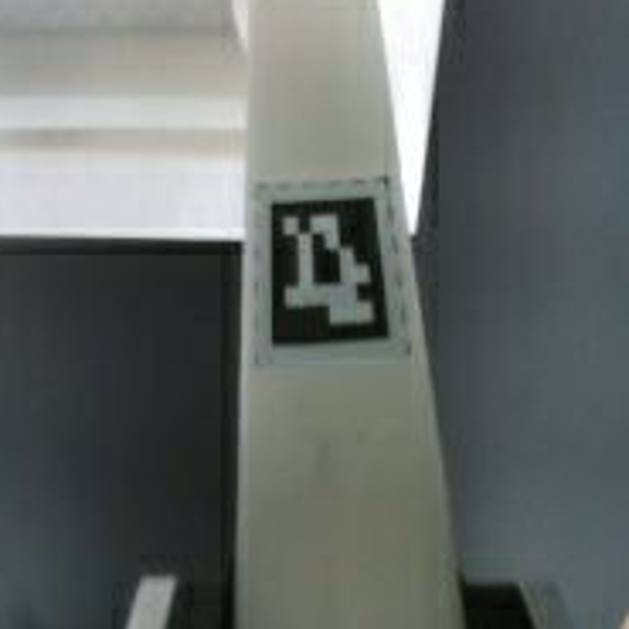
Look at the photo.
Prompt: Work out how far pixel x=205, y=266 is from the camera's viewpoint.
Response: 23 centimeters.

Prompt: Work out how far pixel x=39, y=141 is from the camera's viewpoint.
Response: 18 centimeters.

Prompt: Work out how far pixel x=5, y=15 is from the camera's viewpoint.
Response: 19 centimeters.

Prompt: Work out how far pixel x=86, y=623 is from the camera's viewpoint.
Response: 34 centimeters.

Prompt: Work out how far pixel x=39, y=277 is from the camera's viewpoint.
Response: 23 centimeters.

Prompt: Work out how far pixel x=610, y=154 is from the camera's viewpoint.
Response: 22 centimeters.

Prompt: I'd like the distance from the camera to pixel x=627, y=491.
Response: 30 centimeters.

